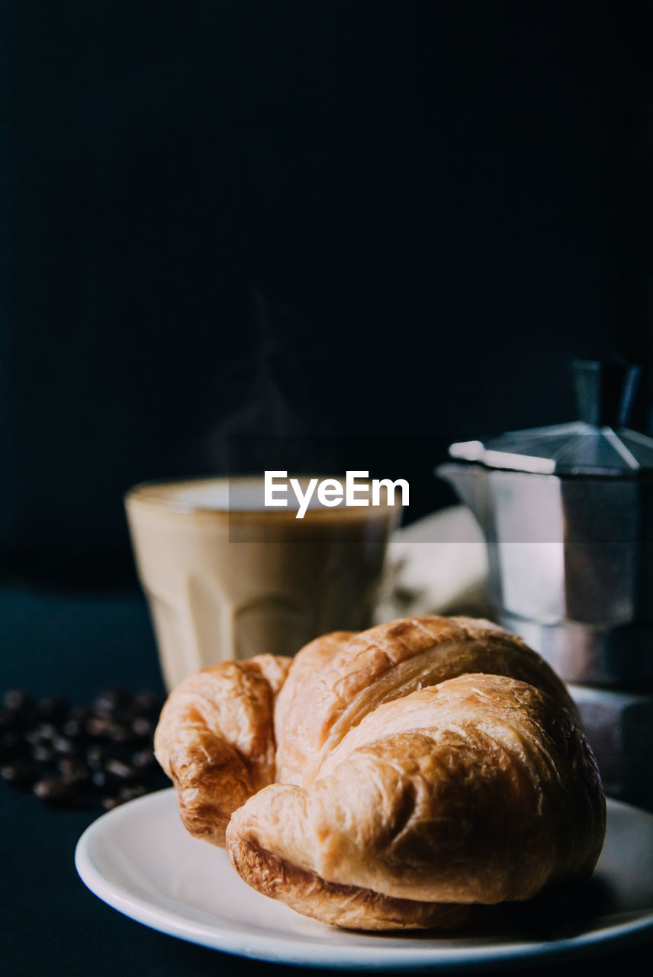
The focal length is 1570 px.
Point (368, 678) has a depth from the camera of 18.5 in.
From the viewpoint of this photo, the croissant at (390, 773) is 16.5 in away.
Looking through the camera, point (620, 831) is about 19.4 in away.
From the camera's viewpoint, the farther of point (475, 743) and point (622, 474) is point (622, 474).
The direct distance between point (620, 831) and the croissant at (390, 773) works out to 4.3 in.
